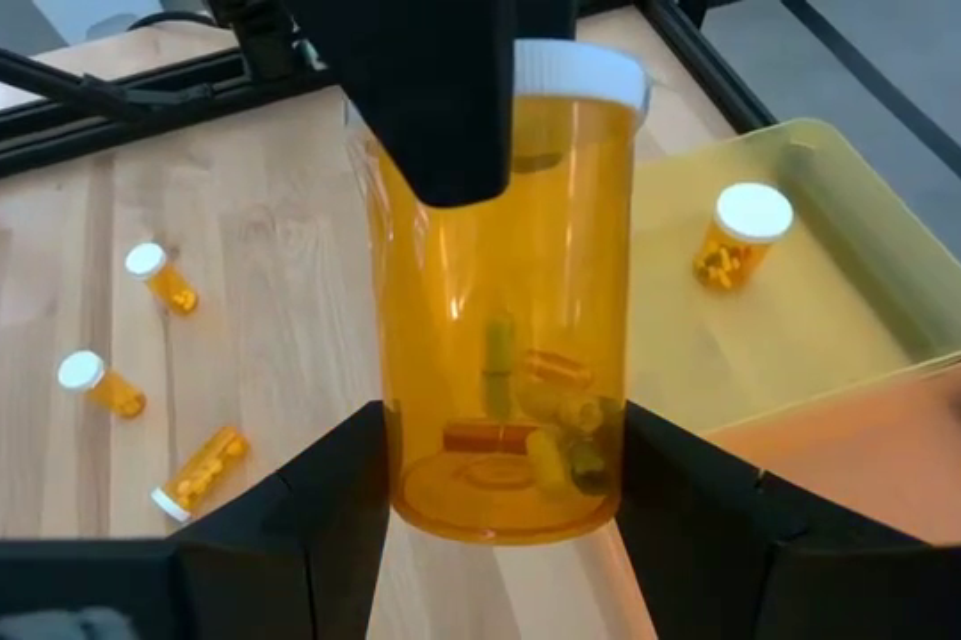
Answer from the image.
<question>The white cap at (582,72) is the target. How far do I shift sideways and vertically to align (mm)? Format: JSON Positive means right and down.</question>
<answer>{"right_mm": 9, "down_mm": -60}</answer>
